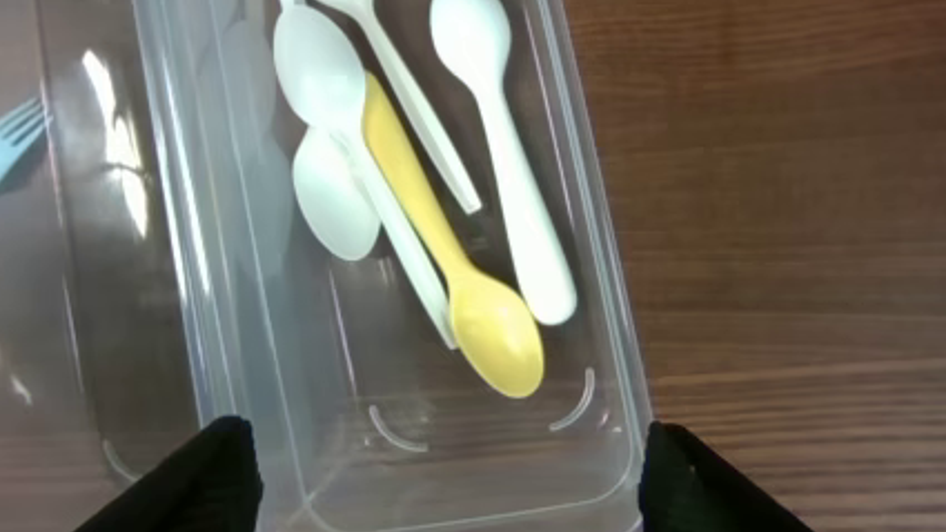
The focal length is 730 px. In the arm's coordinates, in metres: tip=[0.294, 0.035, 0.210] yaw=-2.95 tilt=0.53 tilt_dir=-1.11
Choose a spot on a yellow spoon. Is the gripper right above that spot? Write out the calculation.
Yellow spoon: pixel (490, 321)
Going straight down, the gripper lands at: (527, 314)
Gap right in the picture: about -0.015 m
Gap up in the picture: about -0.003 m
Picture right, in the arm's axes = (cos(yaw), sin(yaw)) = (cos(-2.95), sin(-2.95)) = (-0.982, -0.190)
Picture up, in the arm's axes = (-sin(yaw), cos(yaw)) = (0.190, -0.982)
Move = gap right * picture right + gap up * picture up = -0.015 * (-0.982, -0.190) + (-0.003) * (0.190, -0.982) = (0.014, 0.006) m
Goal = tip + move = (0.294, 0.035) + (0.014, 0.006) = (0.308, 0.041) m
Length of the move = sqrt(0.014^2 + 0.006^2) = 0.015 m
Lined up (within 0.02 m)? 0.015 < 0.02, so yes
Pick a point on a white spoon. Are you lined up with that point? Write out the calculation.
White spoon: pixel (466, 12)
Going straight down, the gripper lands at: (527, 314)
Gap right in the picture: about -0.025 m
Gap up in the picture: about 0.127 m
Picture right, in the arm's axes = (cos(yaw), sin(yaw)) = (cos(-2.95), sin(-2.95)) = (-0.982, -0.190)
Picture up, in the arm's axes = (-sin(yaw), cos(yaw)) = (0.190, -0.982)
Move = gap right * picture right + gap up * picture up = -0.025 * (-0.982, -0.190) + 0.127 * (0.190, -0.982) = (0.049, -0.120) m
Goal = tip + move = (0.294, 0.035) + (0.049, -0.120) = (0.343, -0.085) m
Length of the move = sqrt(0.049^2 + (-0.120)^2) = 0.130 m
Lined up (within 0.02 m)? 0.130 >= 0.02, so no
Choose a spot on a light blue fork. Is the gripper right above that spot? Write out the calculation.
Light blue fork: pixel (1, 145)
Going straight down, the gripper lands at: (527, 314)
Gap right in the picture: about -0.268 m
Gap up in the picture: about 0.077 m
Picture right, in the arm's axes = (cos(yaw), sin(yaw)) = (cos(-2.95), sin(-2.95)) = (-0.982, -0.190)
Picture up, in the arm's axes = (-sin(yaw), cos(yaw)) = (0.190, -0.982)
Move = gap right * picture right + gap up * picture up = -0.268 * (-0.982, -0.190) + 0.077 * (0.190, -0.982) = (0.278, -0.025) m
Goal = tip + move = (0.294, 0.035) + (0.278, -0.025) = (0.572, 0.010) m
Length of the move = sqrt(0.278^2 + (-0.025)^2) = 0.279 m
Lined up (within 0.02 m)? 0.279 >= 0.02, so no
